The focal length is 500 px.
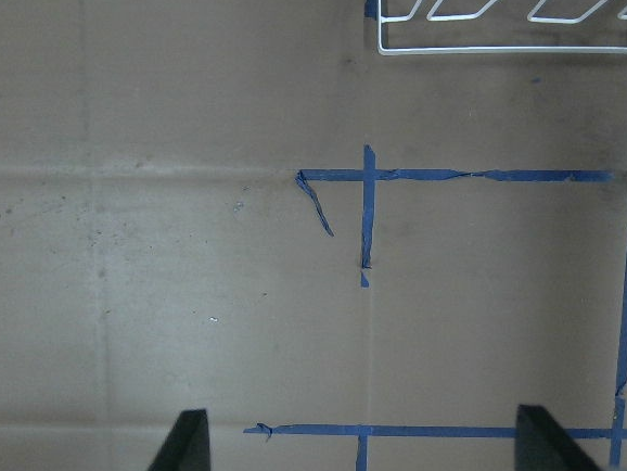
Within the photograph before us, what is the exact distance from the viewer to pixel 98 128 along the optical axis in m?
0.455

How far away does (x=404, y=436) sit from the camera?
1.564 ft

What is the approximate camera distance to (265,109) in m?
0.449

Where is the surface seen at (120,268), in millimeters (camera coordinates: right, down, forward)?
(-178, 31, 469)

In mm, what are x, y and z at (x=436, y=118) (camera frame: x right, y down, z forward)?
(109, -103, 444)

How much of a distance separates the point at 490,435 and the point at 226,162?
355 mm

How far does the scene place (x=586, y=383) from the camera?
1.525 ft

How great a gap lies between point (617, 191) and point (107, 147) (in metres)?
0.458

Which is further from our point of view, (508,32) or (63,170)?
(63,170)

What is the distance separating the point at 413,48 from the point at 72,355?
0.421 meters

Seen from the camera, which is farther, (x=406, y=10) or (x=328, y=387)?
(x=328, y=387)

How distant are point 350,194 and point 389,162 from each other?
0.148 feet

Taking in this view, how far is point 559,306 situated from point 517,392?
89 mm

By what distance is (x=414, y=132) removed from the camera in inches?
17.57

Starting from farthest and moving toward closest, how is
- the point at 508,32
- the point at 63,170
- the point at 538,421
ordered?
1. the point at 63,170
2. the point at 508,32
3. the point at 538,421

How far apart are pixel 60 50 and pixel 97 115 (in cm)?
6.4

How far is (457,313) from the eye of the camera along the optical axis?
18.20 inches

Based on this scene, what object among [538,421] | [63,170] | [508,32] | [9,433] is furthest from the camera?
[9,433]

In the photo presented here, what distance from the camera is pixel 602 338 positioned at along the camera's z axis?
46.0cm

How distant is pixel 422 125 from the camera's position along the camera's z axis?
44.5 centimetres

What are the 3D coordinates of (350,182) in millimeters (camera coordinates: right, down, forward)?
(34, -47, 453)

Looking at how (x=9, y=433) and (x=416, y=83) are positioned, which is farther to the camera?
(x=9, y=433)

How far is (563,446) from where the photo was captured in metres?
0.119
